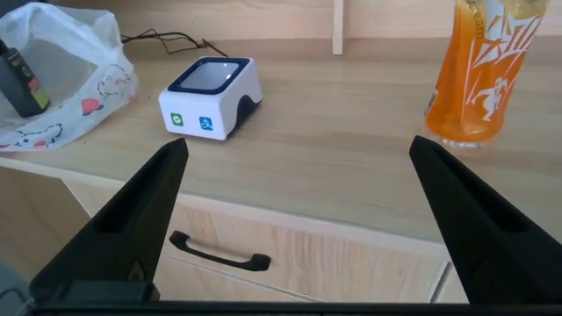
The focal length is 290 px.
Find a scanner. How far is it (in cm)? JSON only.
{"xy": [212, 96], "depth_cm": 33.5}
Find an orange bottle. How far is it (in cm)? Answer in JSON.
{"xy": [486, 75], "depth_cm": 23.9}
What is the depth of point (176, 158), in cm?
10.7
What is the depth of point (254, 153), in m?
0.34
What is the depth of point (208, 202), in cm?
29.0
